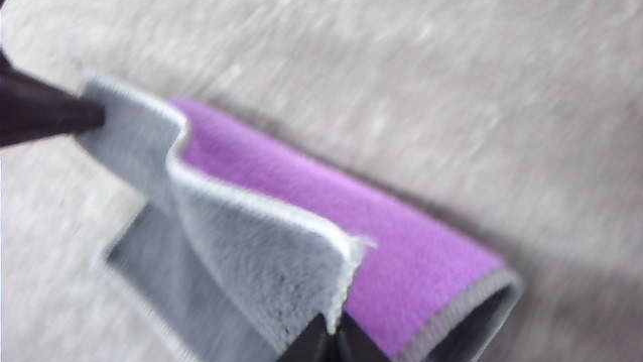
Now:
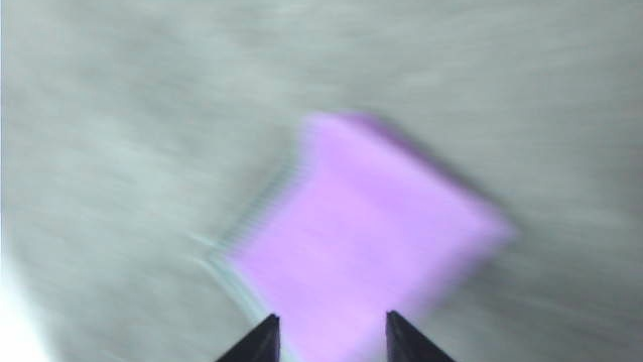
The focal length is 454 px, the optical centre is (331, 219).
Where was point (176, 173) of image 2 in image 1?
[73, 217]
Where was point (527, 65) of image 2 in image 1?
[324, 17]
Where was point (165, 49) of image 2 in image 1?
hidden
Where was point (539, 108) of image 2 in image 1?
[337, 47]
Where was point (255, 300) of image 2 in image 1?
[127, 304]
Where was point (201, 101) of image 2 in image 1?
hidden
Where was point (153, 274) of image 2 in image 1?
[55, 312]
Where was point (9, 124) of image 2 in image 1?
out of view
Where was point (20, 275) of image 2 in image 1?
out of view
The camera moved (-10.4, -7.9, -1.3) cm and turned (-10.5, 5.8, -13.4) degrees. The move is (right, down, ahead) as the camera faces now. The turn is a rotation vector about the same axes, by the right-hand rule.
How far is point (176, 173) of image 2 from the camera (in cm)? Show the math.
In image 1: (73, 217)
Lens distortion: small
With the camera's turn undone = (73, 217) rotated by (10.5, -5.8, 13.4) degrees = (18, 58)
Shift in x = 18 - 176 = -158 px
Pixels from centre = 18 - 331 = -313 px
Depth = (focal length · move right - pixels from centre · move ahead) / shift = (454 · (-10.4) - (-313) · (-1.3)) / (-158) = (-4721.6 - 406.9) / (-158) = -5128.5 / (-158) = 32.5 cm
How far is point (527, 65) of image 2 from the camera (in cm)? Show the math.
In image 1: (324, 17)
Lens distortion: small
With the camera's turn undone = (324, 17) rotated by (10.5, -5.8, 13.4) degrees = (338, -94)
Shift in x = 338 - 527 = -189 px
Pixels from centre = 338 - 331 = 7 px
Depth = (focal length · move right - pixels from centre · move ahead) / shift = (454 · (-10.4) - 7 · (-1.3)) / (-189) = (-4721.6 - (-9.1)) / (-189) = -4712.5 / (-189) = 24.9 cm
